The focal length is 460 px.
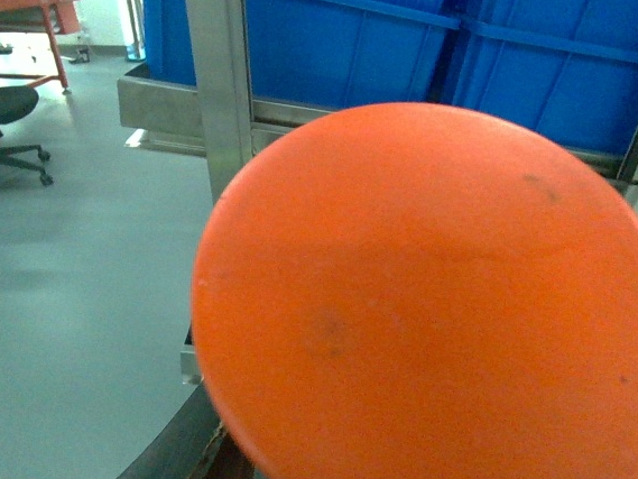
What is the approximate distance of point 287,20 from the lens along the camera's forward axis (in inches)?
26.43

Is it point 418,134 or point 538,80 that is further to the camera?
point 538,80

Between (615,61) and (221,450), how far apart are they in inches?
30.83

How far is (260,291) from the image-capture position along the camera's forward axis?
6.3 centimetres

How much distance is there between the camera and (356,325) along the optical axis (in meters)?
0.061

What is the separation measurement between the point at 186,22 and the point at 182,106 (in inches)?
4.52

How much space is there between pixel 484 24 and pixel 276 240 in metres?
0.671

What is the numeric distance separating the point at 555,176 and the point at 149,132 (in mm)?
711

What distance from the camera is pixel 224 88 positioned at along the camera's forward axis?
581 mm

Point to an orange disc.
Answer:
[442, 314]

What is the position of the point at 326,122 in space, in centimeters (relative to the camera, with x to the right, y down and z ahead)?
(0.1, -2.1, 8.0)

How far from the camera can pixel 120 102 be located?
0.638m

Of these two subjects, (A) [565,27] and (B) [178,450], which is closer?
(B) [178,450]

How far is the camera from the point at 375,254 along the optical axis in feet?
0.211

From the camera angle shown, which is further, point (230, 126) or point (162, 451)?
point (230, 126)

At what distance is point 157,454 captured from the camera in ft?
0.222

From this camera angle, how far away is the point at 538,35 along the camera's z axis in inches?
24.47

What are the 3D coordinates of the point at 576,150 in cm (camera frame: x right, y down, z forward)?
(40.3, -13.9, 69.5)
